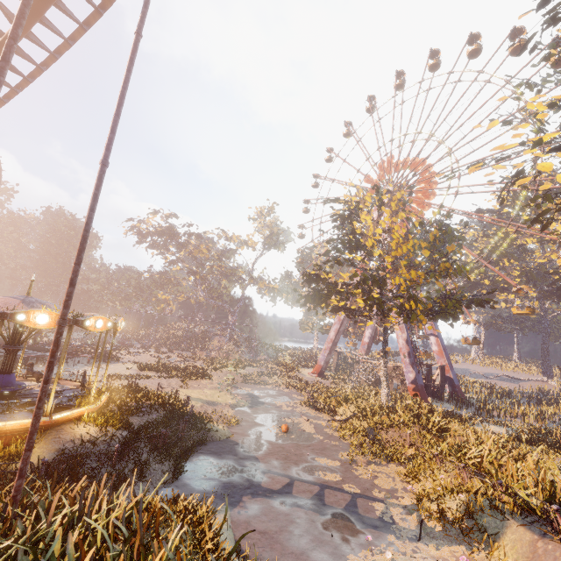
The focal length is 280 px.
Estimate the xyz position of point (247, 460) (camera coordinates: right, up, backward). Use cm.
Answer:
(-150, -824, -1283)

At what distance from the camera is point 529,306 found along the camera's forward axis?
26047 mm

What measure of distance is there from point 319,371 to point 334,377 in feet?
13.7

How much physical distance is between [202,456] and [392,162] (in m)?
44.0

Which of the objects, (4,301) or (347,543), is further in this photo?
(4,301)

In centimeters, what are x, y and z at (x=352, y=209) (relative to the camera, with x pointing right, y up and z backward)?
(663, 647, -2572)

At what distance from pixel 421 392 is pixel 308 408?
508 inches

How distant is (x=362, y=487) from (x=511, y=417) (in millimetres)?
24976

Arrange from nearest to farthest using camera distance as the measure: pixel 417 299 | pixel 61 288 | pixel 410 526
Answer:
pixel 410 526 → pixel 417 299 → pixel 61 288

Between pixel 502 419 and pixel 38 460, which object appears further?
pixel 502 419

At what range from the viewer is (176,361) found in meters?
37.5

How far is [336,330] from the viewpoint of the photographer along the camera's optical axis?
130ft

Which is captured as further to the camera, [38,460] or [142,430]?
[142,430]

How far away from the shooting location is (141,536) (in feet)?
15.5

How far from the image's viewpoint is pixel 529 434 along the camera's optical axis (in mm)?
18594

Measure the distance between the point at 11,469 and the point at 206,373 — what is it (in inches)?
891

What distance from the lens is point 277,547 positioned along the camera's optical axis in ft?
25.9

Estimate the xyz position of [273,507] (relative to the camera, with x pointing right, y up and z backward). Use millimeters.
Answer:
(-226, -7812, -9633)

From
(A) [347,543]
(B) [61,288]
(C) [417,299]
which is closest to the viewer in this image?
(A) [347,543]

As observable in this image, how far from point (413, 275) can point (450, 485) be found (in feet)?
35.8

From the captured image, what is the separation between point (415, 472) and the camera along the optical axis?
1336cm

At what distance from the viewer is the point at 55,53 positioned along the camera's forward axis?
36.2 ft

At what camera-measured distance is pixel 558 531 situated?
7066mm
